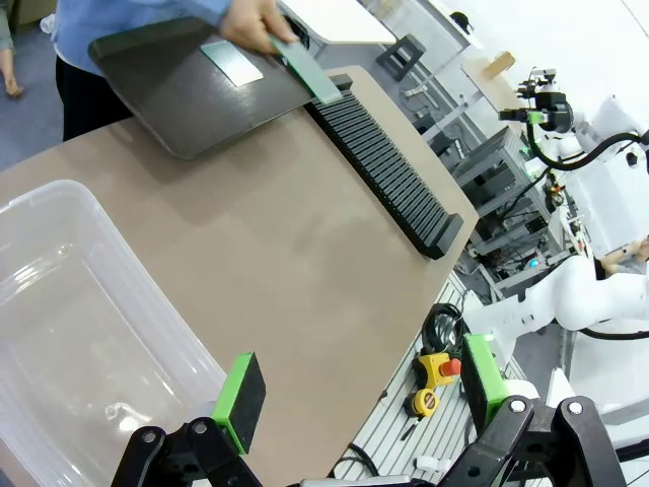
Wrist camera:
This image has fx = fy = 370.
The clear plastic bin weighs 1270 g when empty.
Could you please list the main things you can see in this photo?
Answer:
I can see a brown tabletop, a clear plastic bin, a black slotted rack, a person handling a dark tray and flat plates, green-padded gripper fingers, and white robot arms.
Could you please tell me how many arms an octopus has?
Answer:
An octopus has eight arms.
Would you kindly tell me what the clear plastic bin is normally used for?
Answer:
It is normally used for storing or carrying items.
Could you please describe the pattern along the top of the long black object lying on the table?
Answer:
A row of evenly spaced parallel slots.
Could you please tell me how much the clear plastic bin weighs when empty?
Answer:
1270 g.
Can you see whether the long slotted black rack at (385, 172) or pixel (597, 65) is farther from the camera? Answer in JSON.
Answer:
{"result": "pixel (597, 65)"}
